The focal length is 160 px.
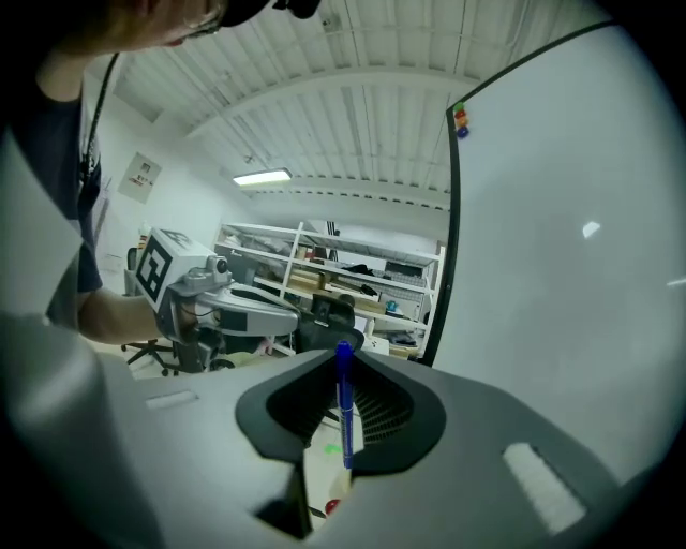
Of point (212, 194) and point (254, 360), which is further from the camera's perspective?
point (212, 194)

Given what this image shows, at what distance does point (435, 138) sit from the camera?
1.25 meters

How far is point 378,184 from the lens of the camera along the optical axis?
224.3 cm

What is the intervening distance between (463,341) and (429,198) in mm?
2440

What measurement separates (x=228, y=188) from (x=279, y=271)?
8.167ft

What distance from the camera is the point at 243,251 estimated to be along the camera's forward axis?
8.445 feet

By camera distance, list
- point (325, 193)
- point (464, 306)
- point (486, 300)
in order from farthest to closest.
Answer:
point (325, 193) > point (464, 306) > point (486, 300)

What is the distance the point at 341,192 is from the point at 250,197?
2218mm

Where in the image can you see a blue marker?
[343,402]

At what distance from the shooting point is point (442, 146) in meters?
1.30

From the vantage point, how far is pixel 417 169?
5.833 ft

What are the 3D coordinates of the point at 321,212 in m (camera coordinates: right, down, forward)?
(-0.456, -1.116, 2.925)

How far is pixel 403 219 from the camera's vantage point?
2599 millimetres

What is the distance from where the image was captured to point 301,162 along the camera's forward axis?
217.1 centimetres

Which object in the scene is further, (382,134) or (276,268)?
(276,268)

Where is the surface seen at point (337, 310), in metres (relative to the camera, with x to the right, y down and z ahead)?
(-0.051, 0.233, 0.978)

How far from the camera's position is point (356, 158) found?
188.1 cm

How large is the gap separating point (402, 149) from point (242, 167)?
269.8cm
